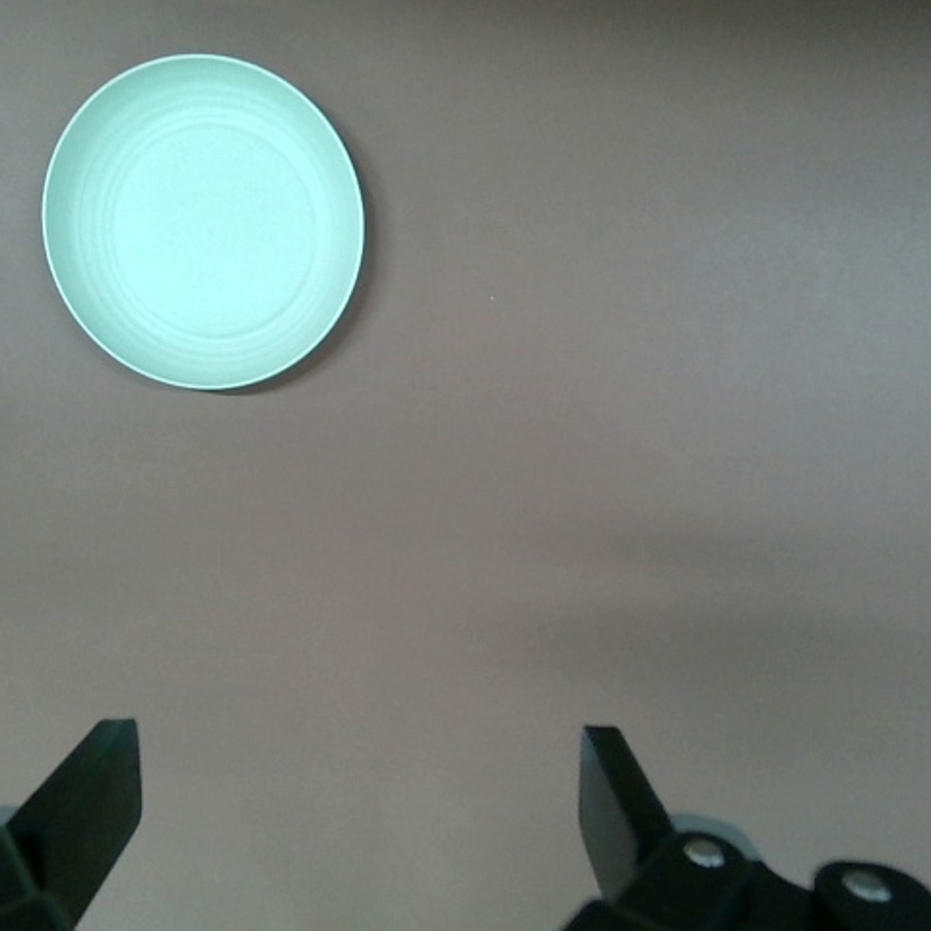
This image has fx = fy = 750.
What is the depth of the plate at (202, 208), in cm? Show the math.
Real size ≈ 23.1 cm
Opposite edges: (203, 55), (203, 388)
Apparent size = 388 - 55 = 333 px
Depth = focal length * real size / apparent size = 750 * 23.1 / 333 = 52.0 cm
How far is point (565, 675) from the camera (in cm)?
60.1
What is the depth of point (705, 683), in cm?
60.0
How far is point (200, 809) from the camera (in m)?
0.622
